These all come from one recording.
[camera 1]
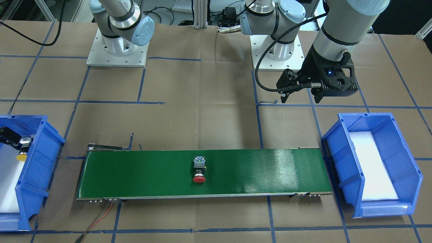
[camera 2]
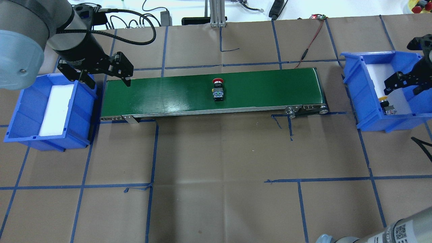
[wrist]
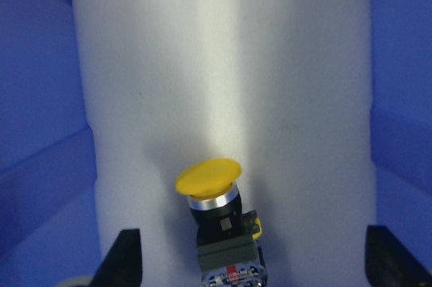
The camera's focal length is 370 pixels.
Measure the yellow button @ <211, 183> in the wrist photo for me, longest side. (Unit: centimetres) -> About 4.0 cm
